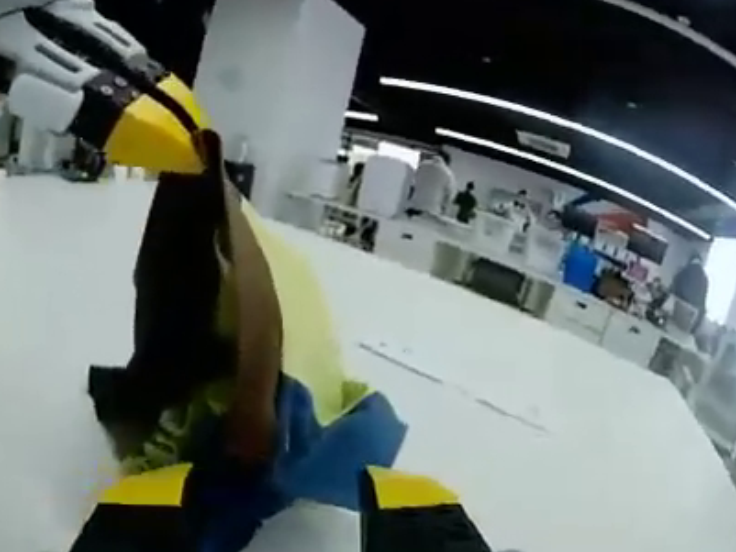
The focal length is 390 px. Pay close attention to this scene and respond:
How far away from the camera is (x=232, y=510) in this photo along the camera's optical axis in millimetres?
176

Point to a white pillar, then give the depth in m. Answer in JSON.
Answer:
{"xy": [274, 88], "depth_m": 2.702}

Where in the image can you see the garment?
(234,318)

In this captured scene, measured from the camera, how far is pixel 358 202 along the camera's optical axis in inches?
102.03

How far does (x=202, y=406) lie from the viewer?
0.20 meters

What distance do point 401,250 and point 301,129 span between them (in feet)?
4.56

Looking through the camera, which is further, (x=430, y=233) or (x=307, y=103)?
(x=307, y=103)

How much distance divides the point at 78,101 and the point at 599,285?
2528 millimetres

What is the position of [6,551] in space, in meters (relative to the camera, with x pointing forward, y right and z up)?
(0.095, -0.179, -0.148)

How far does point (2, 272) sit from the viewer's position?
0.37 m

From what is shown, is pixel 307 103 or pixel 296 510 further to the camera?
pixel 307 103

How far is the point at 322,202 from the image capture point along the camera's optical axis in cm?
263.0

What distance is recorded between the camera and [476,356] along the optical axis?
0.59 metres

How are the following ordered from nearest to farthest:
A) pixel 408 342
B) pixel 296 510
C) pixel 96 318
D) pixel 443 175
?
1. pixel 296 510
2. pixel 96 318
3. pixel 408 342
4. pixel 443 175

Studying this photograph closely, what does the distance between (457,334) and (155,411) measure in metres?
0.54

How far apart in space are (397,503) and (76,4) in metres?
0.25

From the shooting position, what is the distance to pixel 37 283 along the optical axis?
0.38 meters

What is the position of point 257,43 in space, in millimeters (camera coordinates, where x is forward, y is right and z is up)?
(2690, -790, 1937)

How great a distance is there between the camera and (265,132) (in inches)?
109.13
